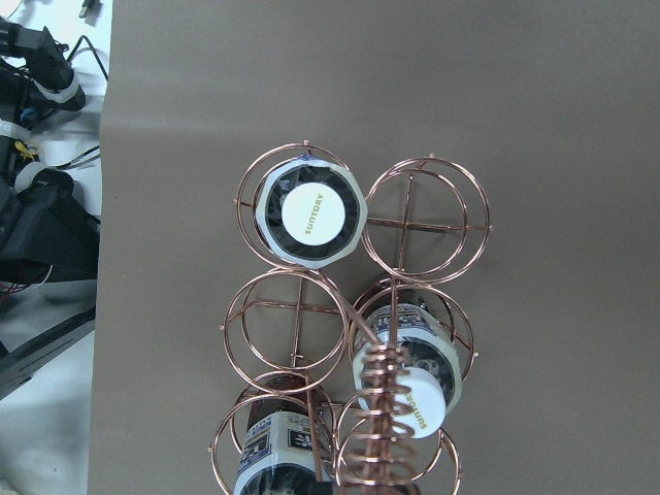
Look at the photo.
> Let me check the distance from pixel (268, 159) to pixel (7, 37). [cm]
25.5 centimeters
> What's the range from the camera to pixel (375, 357), in cm?
26.6 centimeters
> depth of pixel (619, 145)
[cm]
44.1 centimeters
> What is the distance between the camera and pixel (603, 76), in cm?
43.9 centimeters
> Please compute the straight-line distance between pixel (375, 357) and pixel (619, 145). [cm]
33.6 centimeters
> Guess how far pixel (7, 37) is from the lens. [cm]
42.5 centimeters
> Pixel (147, 341) — depth, in cm?
44.6 centimeters
> camera to pixel (268, 159) distance pls
[cm]
44.2 centimeters
